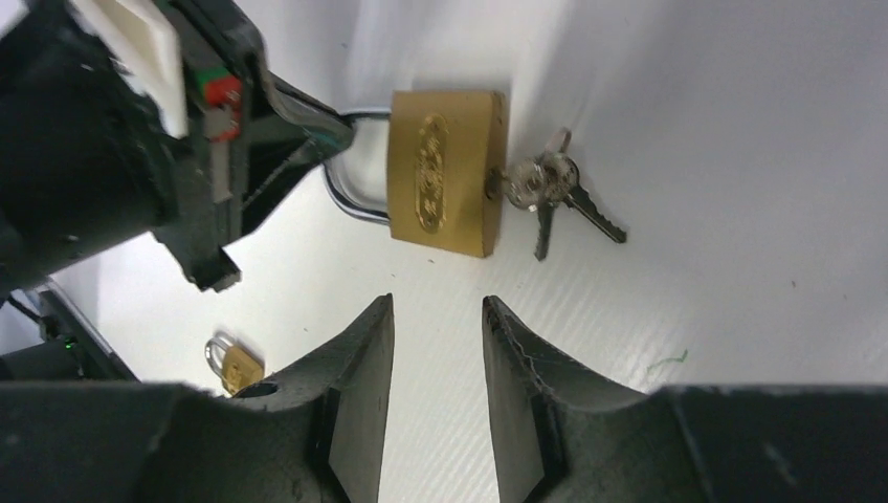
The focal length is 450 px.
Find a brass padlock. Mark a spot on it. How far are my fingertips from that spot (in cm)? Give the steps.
Where the fingertips would meet: at (436, 304), depth ≈ 15.0 cm
Brass padlock: at (448, 130), depth ≈ 17.5 cm
Forward = object depth - fingertip depth = 17.5 - 15.0 = 2.5 cm
Right of the fingertips ≈ 0.4 cm
Down from the fingertips ≈ -6.4 cm
Straight-line distance = sqrt(forward^2 + right^2 + down^2) = sqrt(2.5^2 + 0.4^2 + (-6.4)^2) = 6.9 cm
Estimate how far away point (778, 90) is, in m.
0.14
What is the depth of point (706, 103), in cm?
14.8
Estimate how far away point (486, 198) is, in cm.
17.3
